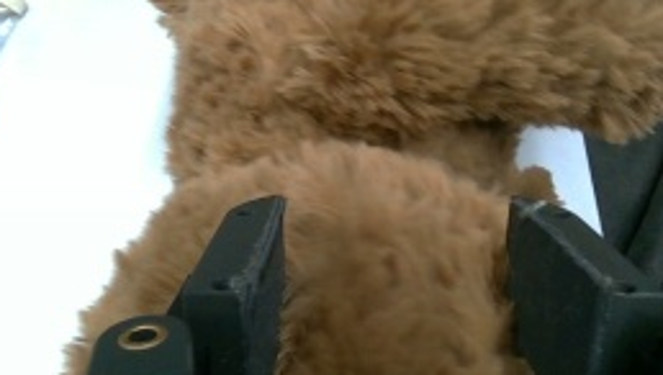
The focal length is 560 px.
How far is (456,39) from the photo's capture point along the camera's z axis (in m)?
0.13

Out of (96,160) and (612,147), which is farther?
(612,147)

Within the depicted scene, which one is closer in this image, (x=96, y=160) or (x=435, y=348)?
(x=435, y=348)

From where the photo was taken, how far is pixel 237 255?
8.0 centimetres

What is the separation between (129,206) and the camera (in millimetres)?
257

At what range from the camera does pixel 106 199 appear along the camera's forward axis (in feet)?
0.85

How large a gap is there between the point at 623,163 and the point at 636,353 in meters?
0.33

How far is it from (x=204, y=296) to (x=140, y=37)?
27.3 centimetres

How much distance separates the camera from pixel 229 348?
0.07 metres

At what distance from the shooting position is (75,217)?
0.26 metres

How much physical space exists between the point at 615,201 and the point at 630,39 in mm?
266

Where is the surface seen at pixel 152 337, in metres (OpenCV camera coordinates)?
(-0.022, 0.018, 0.068)

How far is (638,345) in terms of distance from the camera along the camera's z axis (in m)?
0.07

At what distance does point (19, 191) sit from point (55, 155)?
0.92 inches

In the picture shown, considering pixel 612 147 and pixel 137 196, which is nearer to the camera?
pixel 137 196

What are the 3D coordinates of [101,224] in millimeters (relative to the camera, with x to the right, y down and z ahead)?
(-104, 17, 254)

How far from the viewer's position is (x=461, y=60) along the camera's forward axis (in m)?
0.13

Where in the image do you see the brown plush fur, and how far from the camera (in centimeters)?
[420,50], 13.3 centimeters
